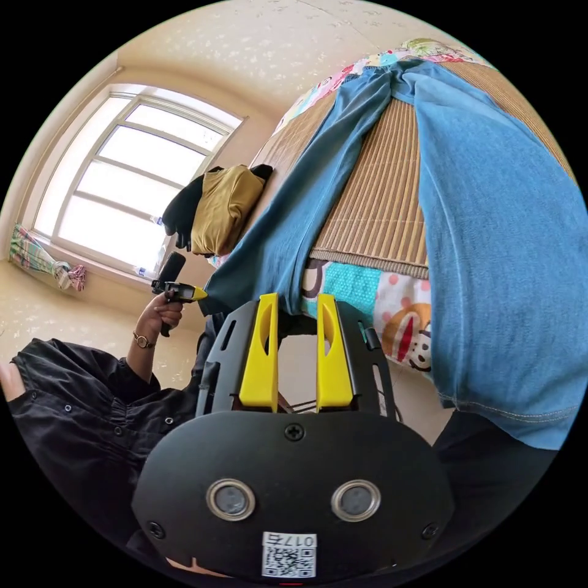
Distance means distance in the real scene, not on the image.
pixel (428, 293) distance from pixel (146, 254): 1850 millimetres.
camera depth of pixel (185, 203): 557 millimetres.
distance from camera to pixel (249, 191): 467 millimetres.
range to pixel (168, 369): 877 millimetres.
depth at pixel (356, 259): 158 millimetres.
camera range to pixel (428, 293): 106 millimetres.
